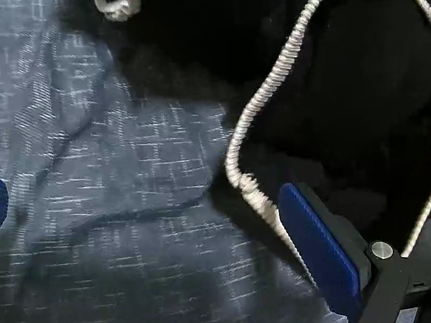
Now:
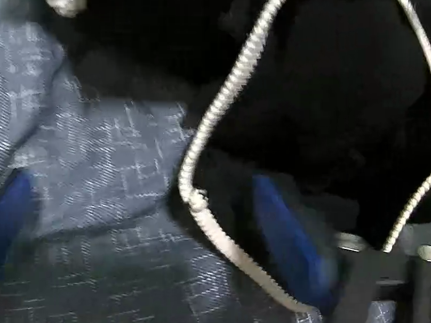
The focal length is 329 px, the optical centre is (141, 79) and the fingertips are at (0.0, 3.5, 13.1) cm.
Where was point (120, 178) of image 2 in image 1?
[168, 171]
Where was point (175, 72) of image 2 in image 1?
[218, 73]
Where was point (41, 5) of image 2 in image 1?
[89, 10]
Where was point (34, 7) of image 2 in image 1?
[82, 12]
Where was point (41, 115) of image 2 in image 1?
[93, 112]
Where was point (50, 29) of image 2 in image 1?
[98, 33]
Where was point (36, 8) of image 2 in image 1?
[83, 13]
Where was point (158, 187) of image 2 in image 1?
[203, 180]
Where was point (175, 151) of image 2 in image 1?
[217, 148]
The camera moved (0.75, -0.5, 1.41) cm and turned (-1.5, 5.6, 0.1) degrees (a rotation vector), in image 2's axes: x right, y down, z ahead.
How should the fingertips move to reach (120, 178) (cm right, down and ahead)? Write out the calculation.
Match in image 1: (168, 171)
Lens distortion: small
Corrected for the turn = (168, 171) rotated by (1.5, -5.6, -0.1) degrees = (136, 161)
Parallax in y = 161 - 178 = -17 px
Pixels from centre = 161 - 79 = 82 px
Depth = (focal length * move down - pixels from centre * move ahead) / parallax = (329 * (-0.5) - 82 * 1.41) / (-17) = (-164.5 - 115.62) / (-17) = -280.12 / (-17) = 16.5 cm
Right of the camera = (x - centre x) * depth / focal length = (120 - 141) * 16.5 / 329 = -1.1 cm
Down from the camera = (y - centre y) * depth / focal length = (178 - 79) * 16.5 / 329 = 5.0 cm
From the fingertips = (right, down, depth) - fingertips = (-1.1, 5.0, 16.5) - (0.0, 3.5, 13.1) = (-1.1, 1.5, 3.4) cm
Between the fingers? no
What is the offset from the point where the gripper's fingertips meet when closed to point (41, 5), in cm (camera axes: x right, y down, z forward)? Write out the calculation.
Match in image 1: (89, 10)
Lens distortion: too large to triangulate
Depth: about 20.2 cm
Right of the camera: about -6.5 cm
Down from the camera: about -4.8 cm
From the fingertips = (right, down, depth) - fingertips = (-6.5, -4.8, 20.2) - (0.0, 3.5, 13.1) = (-6.5, -8.3, 7.1) cm
Between the fingers? no
